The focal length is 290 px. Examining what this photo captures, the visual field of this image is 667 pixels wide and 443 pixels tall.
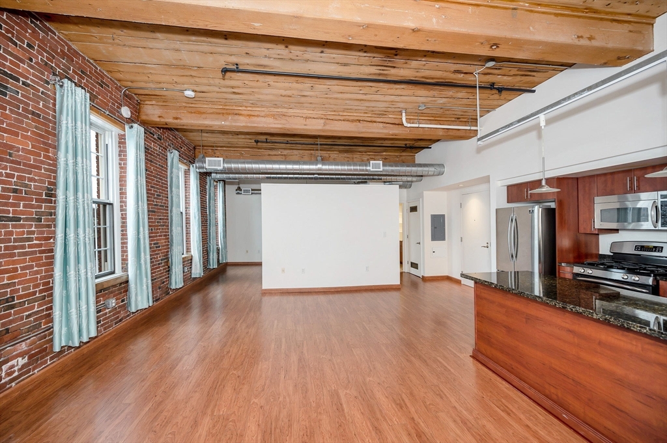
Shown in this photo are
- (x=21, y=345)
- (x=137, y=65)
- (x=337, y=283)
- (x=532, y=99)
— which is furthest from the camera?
(x=337, y=283)

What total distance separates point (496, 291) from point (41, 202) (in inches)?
175

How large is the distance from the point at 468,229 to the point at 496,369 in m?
4.34

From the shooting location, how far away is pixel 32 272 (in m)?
2.59

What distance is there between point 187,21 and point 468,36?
2.28m

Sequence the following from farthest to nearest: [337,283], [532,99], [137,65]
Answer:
[337,283], [532,99], [137,65]

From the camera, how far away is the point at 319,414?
223 cm

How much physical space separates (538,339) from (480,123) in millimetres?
4212

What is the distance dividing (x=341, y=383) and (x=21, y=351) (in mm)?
2805

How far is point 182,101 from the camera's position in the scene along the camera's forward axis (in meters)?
4.46

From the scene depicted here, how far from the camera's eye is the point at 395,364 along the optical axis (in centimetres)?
300

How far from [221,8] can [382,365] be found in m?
3.44

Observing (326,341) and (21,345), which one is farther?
(326,341)

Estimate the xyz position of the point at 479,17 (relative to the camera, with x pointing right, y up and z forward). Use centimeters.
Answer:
(123, 172, 241)

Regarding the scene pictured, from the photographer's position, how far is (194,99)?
14.3ft

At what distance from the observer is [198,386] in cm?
262

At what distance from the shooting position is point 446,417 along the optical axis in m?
2.19

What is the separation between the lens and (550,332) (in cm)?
224

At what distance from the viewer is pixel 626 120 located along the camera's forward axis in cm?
298

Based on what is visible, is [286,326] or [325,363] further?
[286,326]

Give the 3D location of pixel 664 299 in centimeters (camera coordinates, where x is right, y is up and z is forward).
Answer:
(232, -55, 201)

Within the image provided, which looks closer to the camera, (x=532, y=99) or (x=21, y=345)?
(x=21, y=345)

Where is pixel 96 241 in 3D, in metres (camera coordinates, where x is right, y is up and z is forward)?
(-3.12, -0.27, 3.76)
